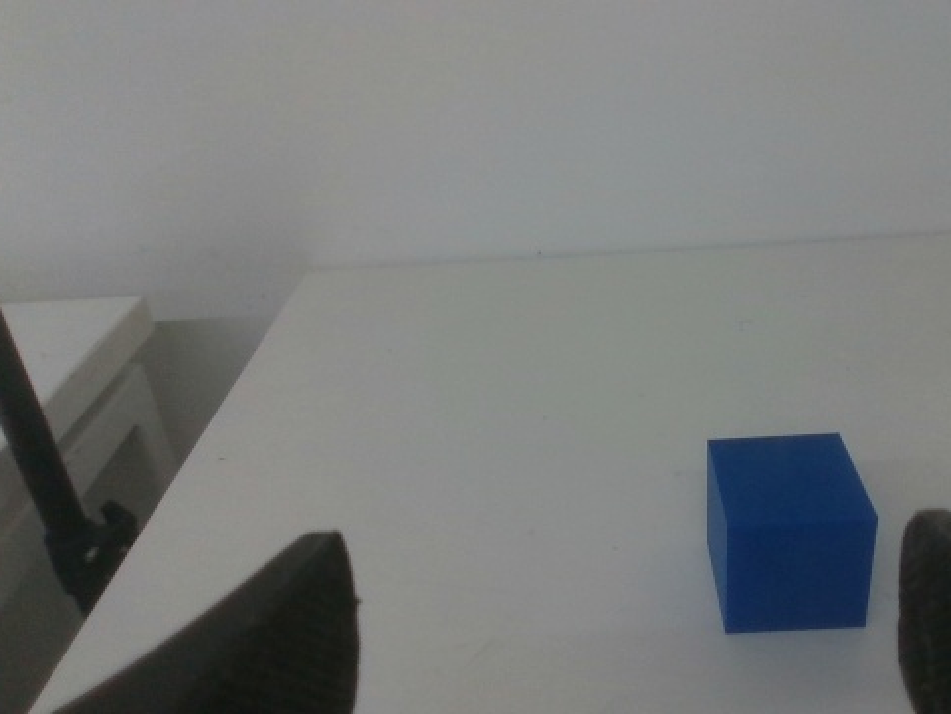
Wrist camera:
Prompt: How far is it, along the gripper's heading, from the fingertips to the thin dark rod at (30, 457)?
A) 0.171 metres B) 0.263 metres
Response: B

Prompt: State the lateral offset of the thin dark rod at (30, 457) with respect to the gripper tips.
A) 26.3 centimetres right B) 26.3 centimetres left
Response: B

